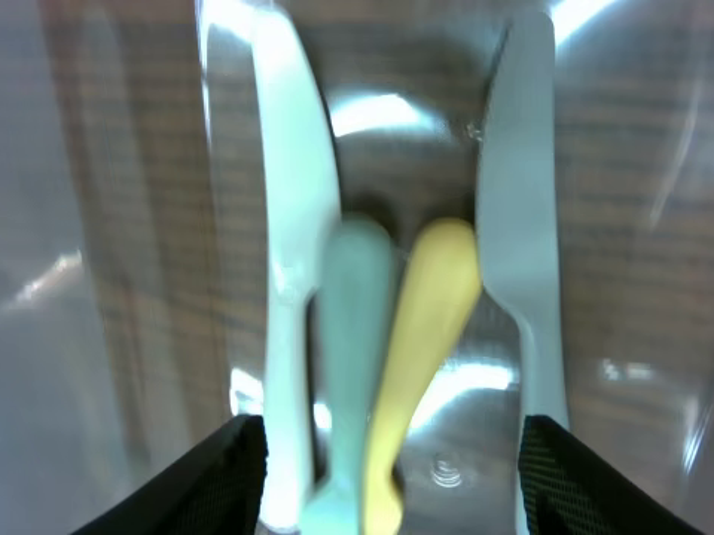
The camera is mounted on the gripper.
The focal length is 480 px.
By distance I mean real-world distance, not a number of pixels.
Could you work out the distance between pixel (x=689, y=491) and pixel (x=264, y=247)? ~0.167 m
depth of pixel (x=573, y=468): ~0.068 m
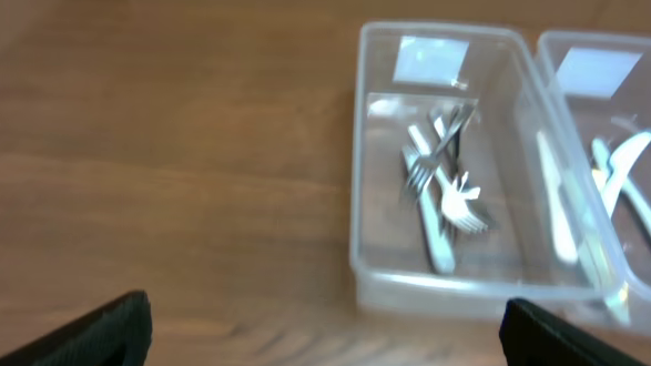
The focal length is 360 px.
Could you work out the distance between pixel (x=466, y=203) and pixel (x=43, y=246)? ~0.433 m
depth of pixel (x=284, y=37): ~0.576 m
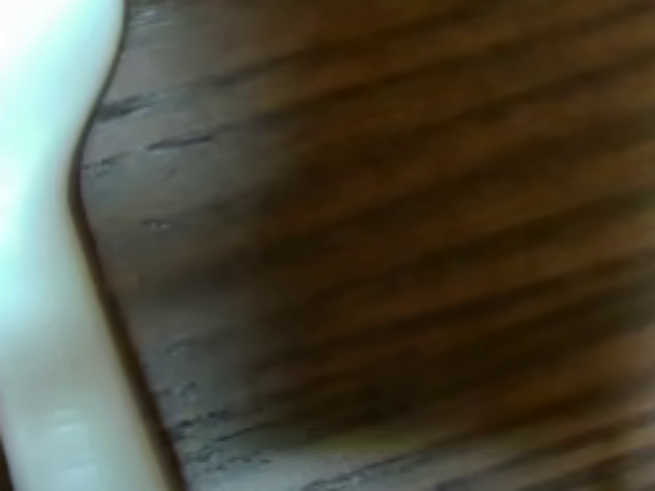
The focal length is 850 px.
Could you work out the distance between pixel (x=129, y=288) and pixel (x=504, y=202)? ~0.038 m
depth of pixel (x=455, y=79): ~0.079 m
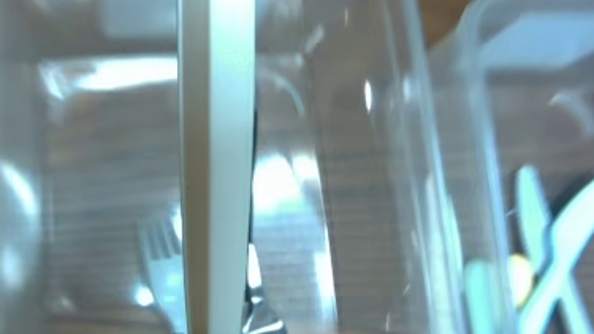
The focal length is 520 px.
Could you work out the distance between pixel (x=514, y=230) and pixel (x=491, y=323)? ~0.062 m
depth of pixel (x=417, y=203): ~0.334 m
